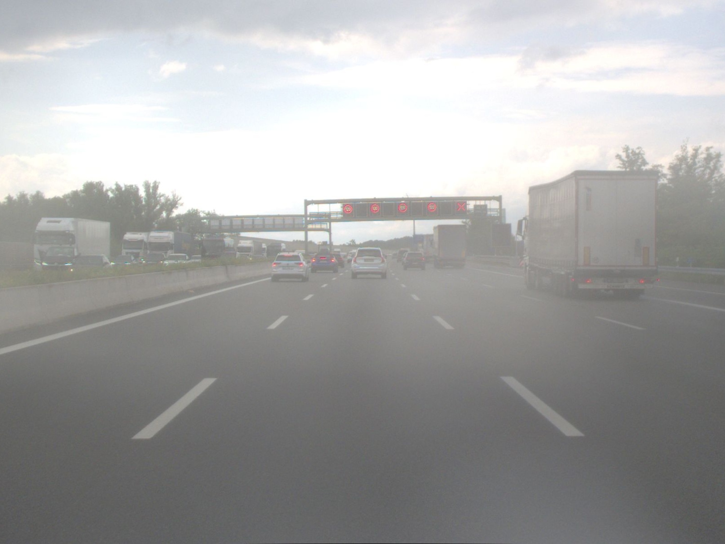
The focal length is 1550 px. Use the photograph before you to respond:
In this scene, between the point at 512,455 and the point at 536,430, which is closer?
the point at 512,455

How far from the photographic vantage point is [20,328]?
94.2 ft

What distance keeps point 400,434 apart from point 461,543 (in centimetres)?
477

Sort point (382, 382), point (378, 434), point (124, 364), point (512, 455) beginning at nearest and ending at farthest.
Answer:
1. point (512, 455)
2. point (378, 434)
3. point (382, 382)
4. point (124, 364)

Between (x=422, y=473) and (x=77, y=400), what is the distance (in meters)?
6.20

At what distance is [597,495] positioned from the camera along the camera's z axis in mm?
9661

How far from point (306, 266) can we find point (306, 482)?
64.7 metres

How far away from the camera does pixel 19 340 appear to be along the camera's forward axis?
25797 mm

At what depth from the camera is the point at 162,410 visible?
14714 millimetres

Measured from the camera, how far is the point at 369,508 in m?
9.11

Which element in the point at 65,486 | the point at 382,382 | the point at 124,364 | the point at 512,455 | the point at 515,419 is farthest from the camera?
the point at 124,364

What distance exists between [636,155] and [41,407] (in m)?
34.0

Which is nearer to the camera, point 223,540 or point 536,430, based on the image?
point 223,540

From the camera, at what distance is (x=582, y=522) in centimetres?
871

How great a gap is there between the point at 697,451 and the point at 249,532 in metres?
4.62

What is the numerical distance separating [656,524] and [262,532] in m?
2.21

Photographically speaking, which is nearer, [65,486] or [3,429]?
[65,486]

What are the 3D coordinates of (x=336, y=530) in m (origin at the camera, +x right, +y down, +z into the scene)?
(-0.14, 1.38, 8.37)

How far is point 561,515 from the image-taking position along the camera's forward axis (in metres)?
8.97

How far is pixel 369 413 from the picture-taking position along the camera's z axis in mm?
14292

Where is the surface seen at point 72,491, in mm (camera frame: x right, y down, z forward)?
(-1841, 1383, 9863)

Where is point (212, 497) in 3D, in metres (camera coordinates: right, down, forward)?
(-0.91, 1.36, 9.44)

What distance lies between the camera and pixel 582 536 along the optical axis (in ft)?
27.2
